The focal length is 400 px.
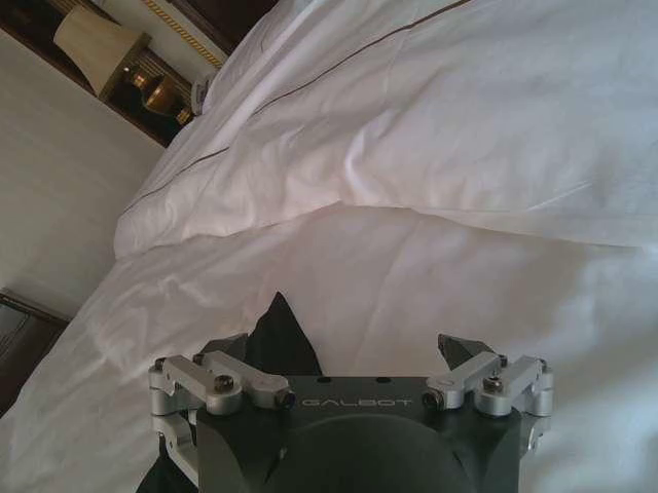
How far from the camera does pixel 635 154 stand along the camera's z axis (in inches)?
7.48

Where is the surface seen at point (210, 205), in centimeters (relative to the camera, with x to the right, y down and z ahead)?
(-18.9, -7.4, 66.6)

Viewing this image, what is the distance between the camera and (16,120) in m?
2.880

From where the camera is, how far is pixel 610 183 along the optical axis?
0.197 metres

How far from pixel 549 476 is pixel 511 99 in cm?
20.0

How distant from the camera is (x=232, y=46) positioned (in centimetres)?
188.4

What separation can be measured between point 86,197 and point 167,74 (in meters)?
1.402

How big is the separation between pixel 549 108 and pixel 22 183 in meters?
3.568

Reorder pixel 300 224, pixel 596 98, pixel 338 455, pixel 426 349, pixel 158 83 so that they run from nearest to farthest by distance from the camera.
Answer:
pixel 338 455 → pixel 596 98 → pixel 426 349 → pixel 300 224 → pixel 158 83

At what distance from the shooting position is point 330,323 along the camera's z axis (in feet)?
1.049

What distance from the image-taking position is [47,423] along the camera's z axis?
78.6cm

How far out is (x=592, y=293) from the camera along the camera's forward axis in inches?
7.75

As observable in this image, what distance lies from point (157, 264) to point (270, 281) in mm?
516

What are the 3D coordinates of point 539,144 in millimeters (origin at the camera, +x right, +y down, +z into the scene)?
(120, -59, 223)

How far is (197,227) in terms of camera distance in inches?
29.39

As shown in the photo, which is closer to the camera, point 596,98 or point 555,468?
point 555,468

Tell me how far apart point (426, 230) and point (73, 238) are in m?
3.412

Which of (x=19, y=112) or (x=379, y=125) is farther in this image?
(x=19, y=112)

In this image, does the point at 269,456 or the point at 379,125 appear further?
the point at 379,125

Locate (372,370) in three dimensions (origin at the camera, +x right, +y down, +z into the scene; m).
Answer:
(0.032, 0.079, 0.263)

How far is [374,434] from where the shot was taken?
0.098 metres

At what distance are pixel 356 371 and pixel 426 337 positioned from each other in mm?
54

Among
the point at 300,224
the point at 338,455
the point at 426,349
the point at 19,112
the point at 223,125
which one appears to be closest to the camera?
the point at 338,455
